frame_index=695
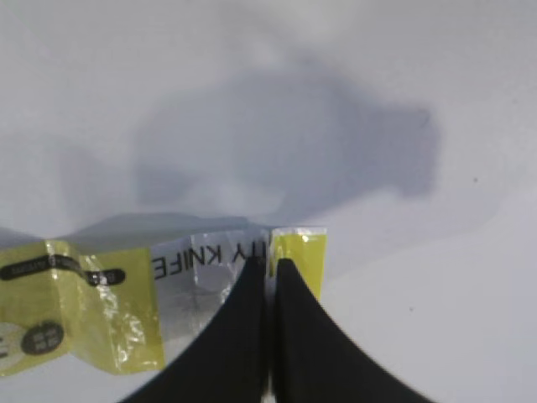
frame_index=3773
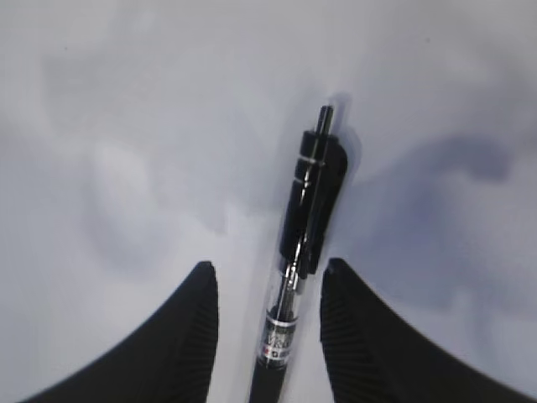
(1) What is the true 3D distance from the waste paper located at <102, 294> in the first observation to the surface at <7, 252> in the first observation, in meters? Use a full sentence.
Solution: The actual distance between the waste paper located at <102, 294> in the first observation and the surface at <7, 252> in the first observation is close to 0.026 metres.
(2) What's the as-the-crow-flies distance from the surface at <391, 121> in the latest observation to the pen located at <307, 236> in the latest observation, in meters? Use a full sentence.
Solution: As the crow flies, the surface at <391, 121> in the latest observation to the pen located at <307, 236> in the latest observation is 0.046 metres.
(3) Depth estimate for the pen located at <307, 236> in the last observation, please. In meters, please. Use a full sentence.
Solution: The pen located at <307, 236> in the last observation is at a depth of 0.137 metres.
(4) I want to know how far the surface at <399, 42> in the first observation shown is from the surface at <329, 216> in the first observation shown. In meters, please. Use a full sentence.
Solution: The vector from the surface at <399, 42> in the first observation shown to the surface at <329, 216> in the first observation shown has a length of 0.050 metres.
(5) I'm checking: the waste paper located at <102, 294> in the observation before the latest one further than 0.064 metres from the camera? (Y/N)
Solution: Y.
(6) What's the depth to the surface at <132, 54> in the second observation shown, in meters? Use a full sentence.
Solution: The camera's distance to the surface at <132, 54> in the second observation shown comes out to 0.141 metres.
